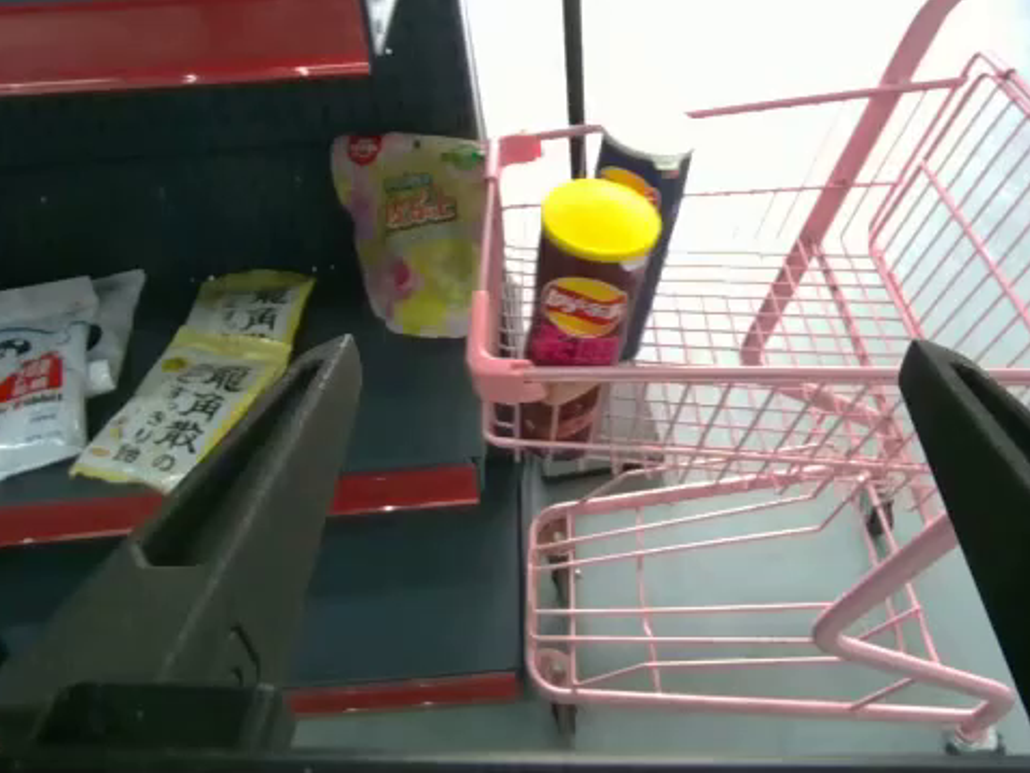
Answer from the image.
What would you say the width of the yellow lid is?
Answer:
Approximately 2.6 in
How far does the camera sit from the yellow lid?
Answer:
Approximately 15.5 in
